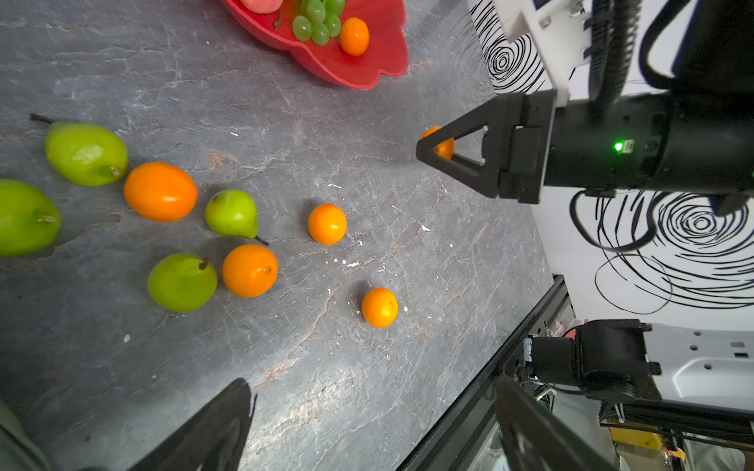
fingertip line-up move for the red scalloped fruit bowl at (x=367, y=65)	left: 0.3 inches, then up: 4.5 inches
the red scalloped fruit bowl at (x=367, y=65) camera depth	11.3 inches
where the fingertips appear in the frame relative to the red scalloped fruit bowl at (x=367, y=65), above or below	below
